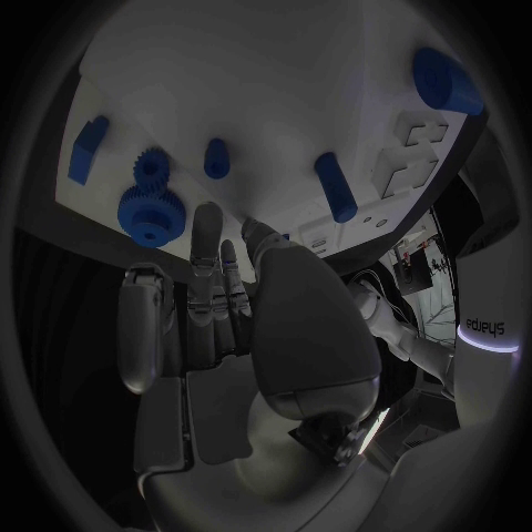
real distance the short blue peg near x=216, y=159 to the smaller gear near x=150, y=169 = 2.1 inches
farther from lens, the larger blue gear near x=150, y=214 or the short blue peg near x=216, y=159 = the larger blue gear
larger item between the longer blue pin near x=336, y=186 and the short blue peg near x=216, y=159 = the longer blue pin
